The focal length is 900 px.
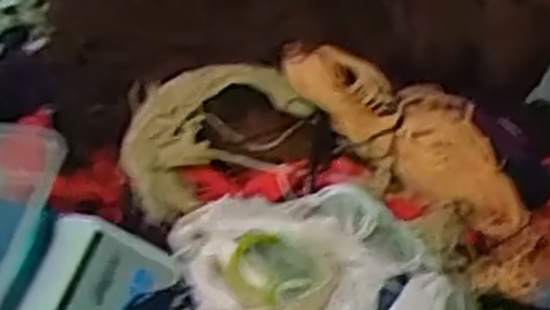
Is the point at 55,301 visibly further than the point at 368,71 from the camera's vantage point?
No

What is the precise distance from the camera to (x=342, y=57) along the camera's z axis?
2.149 feet

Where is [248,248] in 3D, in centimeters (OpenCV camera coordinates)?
(-1.6, 5.7, 55.8)

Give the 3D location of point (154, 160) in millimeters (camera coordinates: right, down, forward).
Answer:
(-87, 4, 665)

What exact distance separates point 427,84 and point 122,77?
22.9cm

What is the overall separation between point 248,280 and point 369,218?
10.9cm

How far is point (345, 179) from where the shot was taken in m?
0.63

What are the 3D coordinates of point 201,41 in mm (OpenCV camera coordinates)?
(-53, -83, 660)

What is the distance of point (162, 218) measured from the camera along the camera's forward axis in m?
0.66

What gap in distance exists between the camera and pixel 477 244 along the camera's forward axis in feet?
2.15

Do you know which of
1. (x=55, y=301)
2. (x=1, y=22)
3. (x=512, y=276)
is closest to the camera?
(x=55, y=301)

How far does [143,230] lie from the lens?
25.81 inches

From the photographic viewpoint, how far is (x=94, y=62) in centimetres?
68.0

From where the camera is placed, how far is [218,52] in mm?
672

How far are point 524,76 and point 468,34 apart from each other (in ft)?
0.19

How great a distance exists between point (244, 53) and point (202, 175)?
95 mm

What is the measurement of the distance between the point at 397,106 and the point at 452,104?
41mm

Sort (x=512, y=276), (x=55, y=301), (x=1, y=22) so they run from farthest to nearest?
1. (x=1, y=22)
2. (x=512, y=276)
3. (x=55, y=301)

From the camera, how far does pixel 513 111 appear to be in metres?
0.71

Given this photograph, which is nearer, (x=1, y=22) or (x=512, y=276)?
(x=512, y=276)

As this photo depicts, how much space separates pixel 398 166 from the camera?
65.9 cm

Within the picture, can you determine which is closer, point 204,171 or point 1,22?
point 204,171

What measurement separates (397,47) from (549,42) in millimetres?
115
